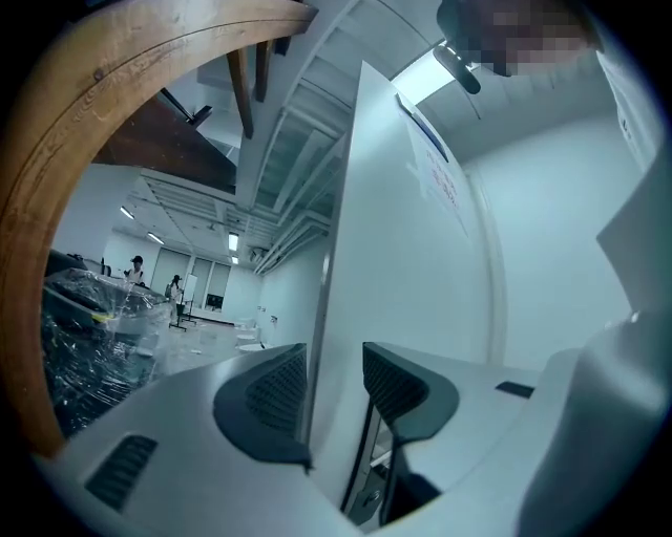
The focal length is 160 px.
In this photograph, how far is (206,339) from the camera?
3.26 m

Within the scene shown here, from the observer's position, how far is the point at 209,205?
2.13 m

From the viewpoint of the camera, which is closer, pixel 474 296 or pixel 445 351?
pixel 445 351

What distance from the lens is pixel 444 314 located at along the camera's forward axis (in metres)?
0.22

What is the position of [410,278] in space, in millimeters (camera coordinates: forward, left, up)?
(172, -83, -12)

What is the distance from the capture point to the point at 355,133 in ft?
0.53

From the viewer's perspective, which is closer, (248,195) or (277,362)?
(277,362)

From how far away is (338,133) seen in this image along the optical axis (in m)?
0.93

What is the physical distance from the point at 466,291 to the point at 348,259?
13.71 inches

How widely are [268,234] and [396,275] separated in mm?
3254

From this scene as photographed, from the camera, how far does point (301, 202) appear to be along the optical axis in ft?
6.44

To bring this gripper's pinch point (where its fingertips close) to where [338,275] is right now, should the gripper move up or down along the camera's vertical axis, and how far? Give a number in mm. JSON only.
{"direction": "up", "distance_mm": 48}

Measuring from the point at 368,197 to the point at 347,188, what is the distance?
0.087ft

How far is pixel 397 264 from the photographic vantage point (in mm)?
161

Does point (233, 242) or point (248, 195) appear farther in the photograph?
point (233, 242)

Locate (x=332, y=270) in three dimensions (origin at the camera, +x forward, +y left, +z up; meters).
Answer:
(0.116, 0.004, -0.001)

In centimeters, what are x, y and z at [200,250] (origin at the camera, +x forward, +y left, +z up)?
(348.4, 369.9, 49.0)

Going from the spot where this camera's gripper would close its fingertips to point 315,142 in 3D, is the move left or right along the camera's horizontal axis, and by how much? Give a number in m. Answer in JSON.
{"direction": "left", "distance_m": 0.173}

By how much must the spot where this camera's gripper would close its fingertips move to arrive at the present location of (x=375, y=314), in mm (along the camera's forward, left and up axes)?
(23, -25, 13)

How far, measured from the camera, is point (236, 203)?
187.9 centimetres

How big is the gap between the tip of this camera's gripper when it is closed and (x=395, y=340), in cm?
6.3

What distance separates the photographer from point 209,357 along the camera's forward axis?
250.6cm

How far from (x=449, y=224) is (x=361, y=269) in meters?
0.29

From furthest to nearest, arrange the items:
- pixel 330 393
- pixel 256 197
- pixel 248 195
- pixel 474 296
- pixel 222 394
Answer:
pixel 256 197 → pixel 248 195 → pixel 474 296 → pixel 330 393 → pixel 222 394

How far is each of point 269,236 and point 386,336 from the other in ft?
11.08

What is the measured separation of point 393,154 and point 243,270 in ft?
15.63

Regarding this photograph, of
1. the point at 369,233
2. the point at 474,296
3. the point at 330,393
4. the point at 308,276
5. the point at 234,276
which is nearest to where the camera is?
the point at 330,393
